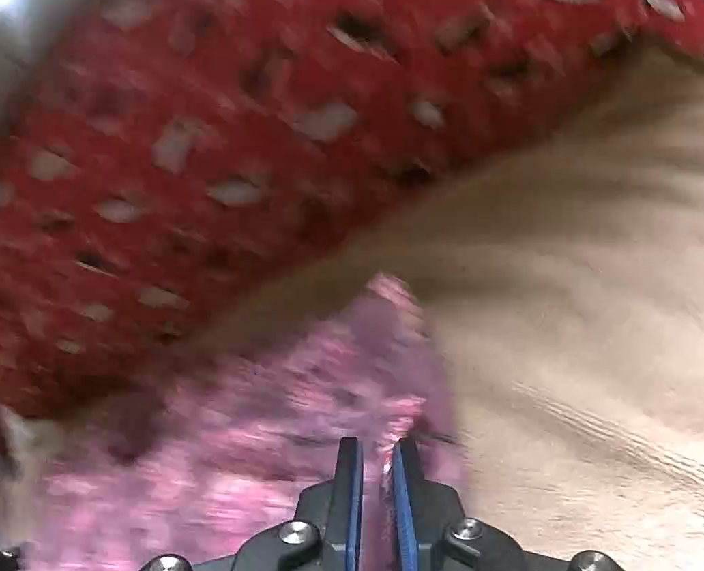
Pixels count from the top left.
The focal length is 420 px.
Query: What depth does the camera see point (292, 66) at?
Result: approx. 25.5 cm
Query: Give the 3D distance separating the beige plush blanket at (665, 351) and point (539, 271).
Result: approx. 6.6 cm
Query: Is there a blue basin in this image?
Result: no
